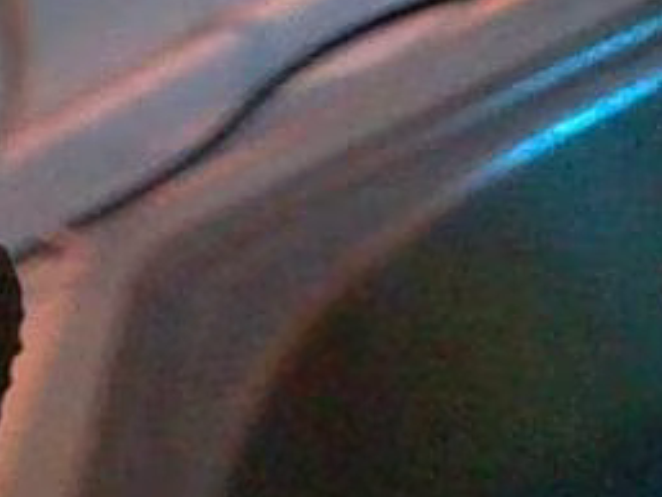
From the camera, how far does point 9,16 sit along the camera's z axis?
361 millimetres

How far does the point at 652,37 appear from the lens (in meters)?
0.29

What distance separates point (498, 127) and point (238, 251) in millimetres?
84

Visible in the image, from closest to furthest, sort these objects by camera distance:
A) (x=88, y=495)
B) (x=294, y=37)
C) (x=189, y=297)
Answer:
(x=88, y=495) → (x=189, y=297) → (x=294, y=37)

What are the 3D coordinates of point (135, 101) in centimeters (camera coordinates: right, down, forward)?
(-7.1, -5.3, 37.8)

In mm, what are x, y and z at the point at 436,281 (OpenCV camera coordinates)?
(28, 9, 286)

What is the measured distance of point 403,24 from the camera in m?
0.36

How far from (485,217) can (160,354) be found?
96 millimetres

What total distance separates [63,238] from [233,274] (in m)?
0.10

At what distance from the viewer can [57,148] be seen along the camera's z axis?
38.5cm

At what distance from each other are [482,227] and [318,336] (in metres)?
0.05

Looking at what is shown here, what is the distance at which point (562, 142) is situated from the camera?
28.2cm

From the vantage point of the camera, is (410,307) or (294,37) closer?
(410,307)

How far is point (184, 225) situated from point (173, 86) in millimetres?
63

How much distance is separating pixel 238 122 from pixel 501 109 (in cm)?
10.9

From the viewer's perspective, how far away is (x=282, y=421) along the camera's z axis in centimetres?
25.9

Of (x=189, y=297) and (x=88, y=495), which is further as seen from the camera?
(x=189, y=297)

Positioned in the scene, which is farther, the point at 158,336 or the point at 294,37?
the point at 294,37

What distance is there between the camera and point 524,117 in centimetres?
29.0

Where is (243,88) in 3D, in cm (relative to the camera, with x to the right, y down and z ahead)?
(-3.1, -5.6, 37.0)

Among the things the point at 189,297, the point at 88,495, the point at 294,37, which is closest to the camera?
the point at 88,495

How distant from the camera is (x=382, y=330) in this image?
11.05 inches

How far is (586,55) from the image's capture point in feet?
0.97
